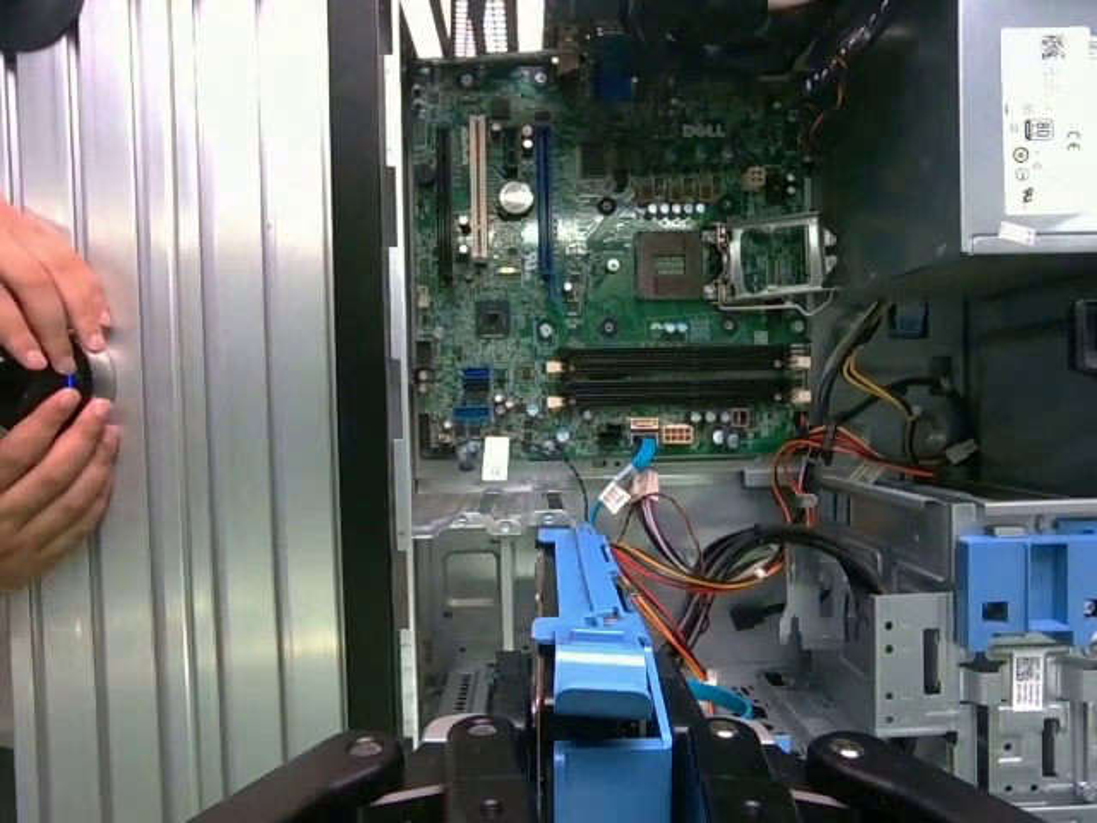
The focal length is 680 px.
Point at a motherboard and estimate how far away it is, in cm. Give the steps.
Position in the image: (619, 240)
Opposite edges: (615, 75), (620, 454)
Size in pixels = sqrt((620 - 615)^2 + (454 - 75)^2) = 379 px
True size: about 22.9 cm
Depth = focal length * true size / size in pixels = 680 * 22.9 / 379 = 41.1 cm
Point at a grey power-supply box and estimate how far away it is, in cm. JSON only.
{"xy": [957, 144], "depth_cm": 28.3}
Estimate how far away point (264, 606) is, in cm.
43.7
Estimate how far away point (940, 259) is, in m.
0.30
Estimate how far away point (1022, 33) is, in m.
0.28
